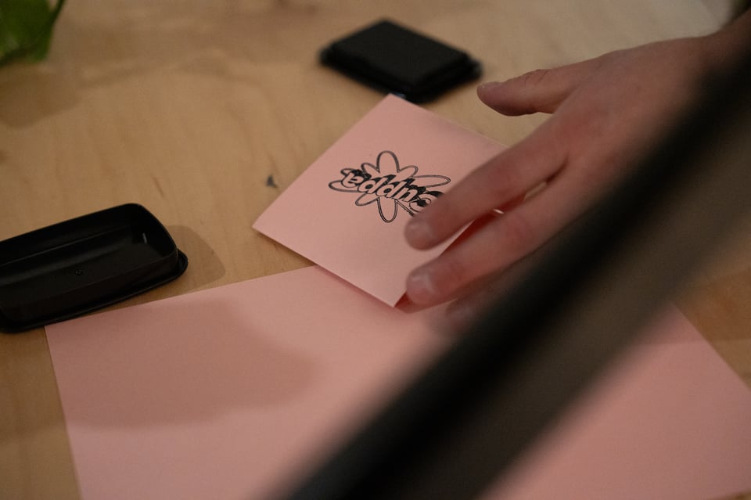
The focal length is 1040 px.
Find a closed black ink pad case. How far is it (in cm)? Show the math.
Position in the image: (400, 62)
Endpoints: (324, 49), (479, 74)
Size in pixels = sqrt((479 - 324)^2 + (74 - 49)^2) = 157 px
True size: about 9.7 cm
Distance from the camera = focal length * true size / size in pixels = 1040 * 9.7 / 157 = 64.3 cm
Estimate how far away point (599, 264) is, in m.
0.288
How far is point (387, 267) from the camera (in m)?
0.525
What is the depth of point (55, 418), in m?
0.478
